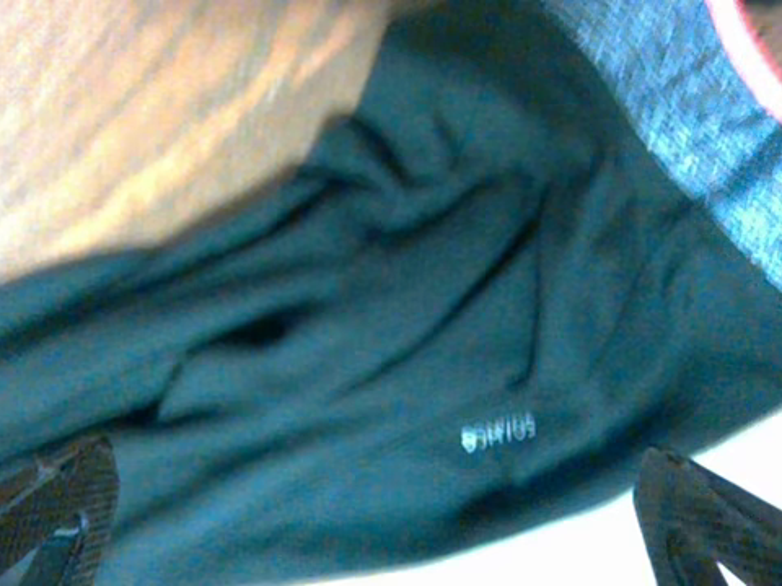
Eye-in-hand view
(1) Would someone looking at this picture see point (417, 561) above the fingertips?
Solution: no
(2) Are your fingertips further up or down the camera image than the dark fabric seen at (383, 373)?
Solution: down
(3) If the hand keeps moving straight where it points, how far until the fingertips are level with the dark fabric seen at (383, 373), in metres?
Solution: 0.14 metres
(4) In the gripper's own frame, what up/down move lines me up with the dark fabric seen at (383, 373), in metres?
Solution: down 0.07 metres
